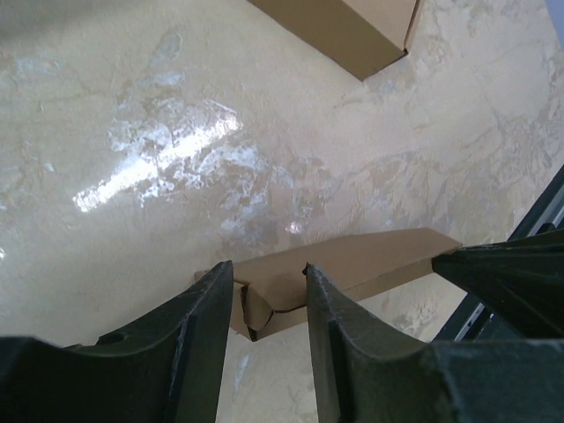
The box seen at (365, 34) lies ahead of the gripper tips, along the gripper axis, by 0.19 m.
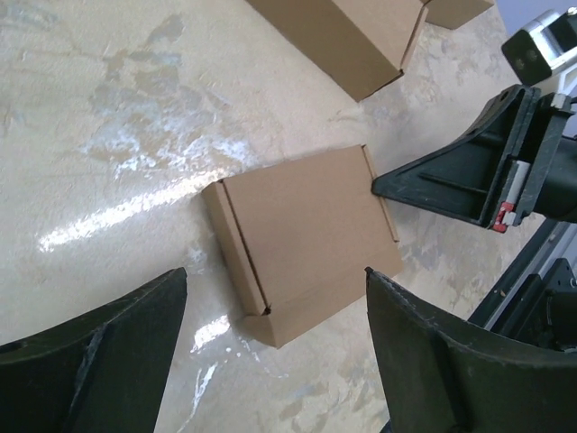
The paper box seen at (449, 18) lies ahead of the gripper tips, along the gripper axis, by 0.37 m.
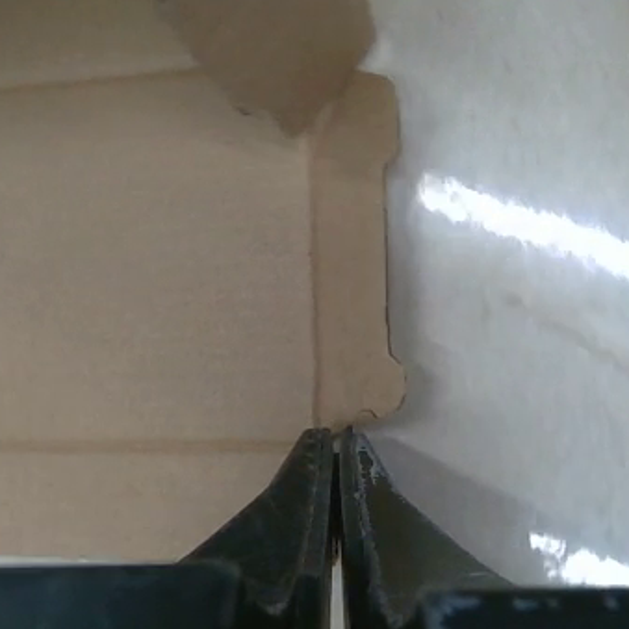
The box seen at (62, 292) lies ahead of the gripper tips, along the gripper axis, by 0.03 m.
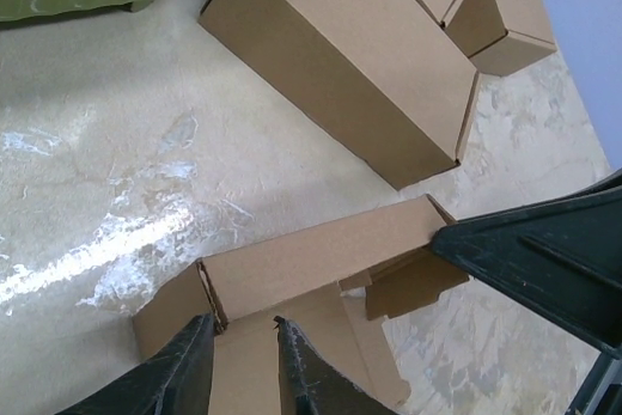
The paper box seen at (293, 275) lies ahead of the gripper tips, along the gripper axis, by 0.02 m.
